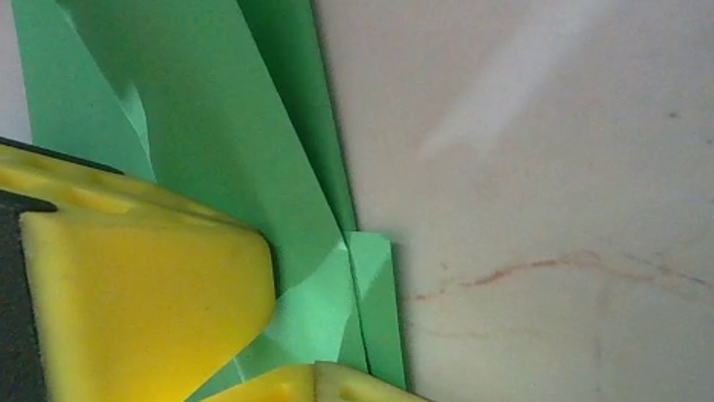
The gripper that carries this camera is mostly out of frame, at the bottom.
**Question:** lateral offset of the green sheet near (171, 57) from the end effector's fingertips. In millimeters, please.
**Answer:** left: 26

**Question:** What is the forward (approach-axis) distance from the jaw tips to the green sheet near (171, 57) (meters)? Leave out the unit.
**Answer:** 0.034

